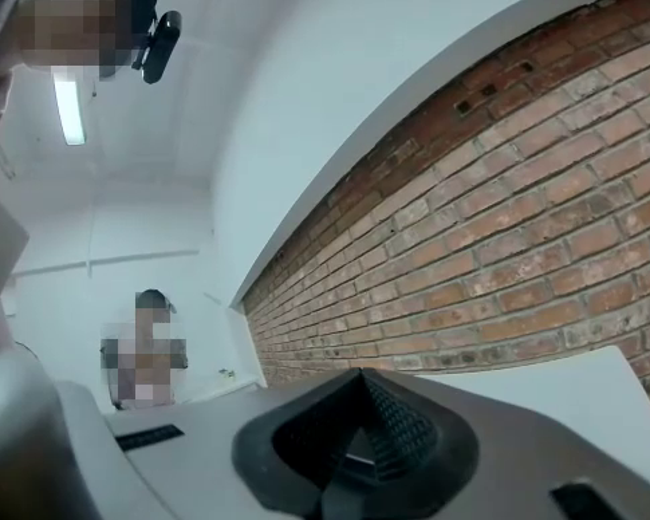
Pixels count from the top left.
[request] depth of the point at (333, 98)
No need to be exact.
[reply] Roughly 53 cm
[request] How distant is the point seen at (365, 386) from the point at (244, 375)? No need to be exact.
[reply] Roughly 169 cm
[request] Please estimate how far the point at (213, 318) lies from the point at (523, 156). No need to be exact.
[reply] Roughly 249 cm
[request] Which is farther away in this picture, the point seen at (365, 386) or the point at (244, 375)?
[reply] The point at (244, 375)
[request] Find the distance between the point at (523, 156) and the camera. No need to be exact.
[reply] Roughly 27 cm
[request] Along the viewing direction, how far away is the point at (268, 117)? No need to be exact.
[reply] Roughly 93 cm
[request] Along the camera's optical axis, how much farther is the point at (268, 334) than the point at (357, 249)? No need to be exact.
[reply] Roughly 86 cm
